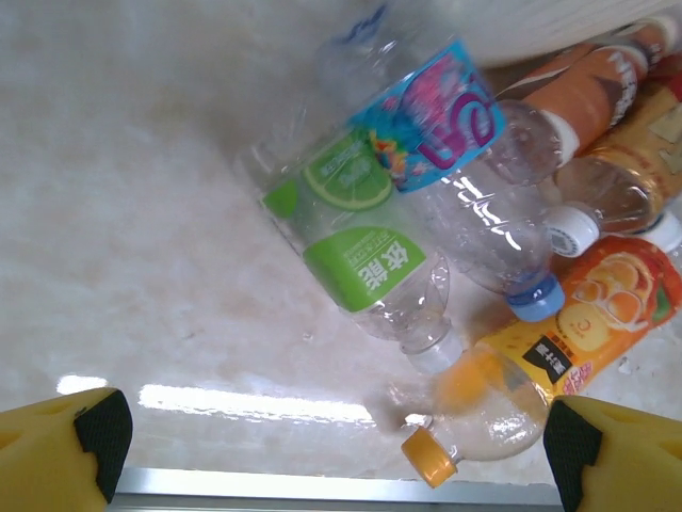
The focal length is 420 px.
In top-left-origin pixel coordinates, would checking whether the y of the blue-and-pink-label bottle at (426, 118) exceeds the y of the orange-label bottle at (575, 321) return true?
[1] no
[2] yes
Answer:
1
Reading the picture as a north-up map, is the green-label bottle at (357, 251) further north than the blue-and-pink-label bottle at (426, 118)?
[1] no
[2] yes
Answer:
1
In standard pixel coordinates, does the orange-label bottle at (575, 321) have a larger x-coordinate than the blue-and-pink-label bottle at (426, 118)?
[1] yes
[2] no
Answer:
1
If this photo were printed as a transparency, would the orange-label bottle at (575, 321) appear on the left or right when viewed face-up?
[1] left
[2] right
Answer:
2
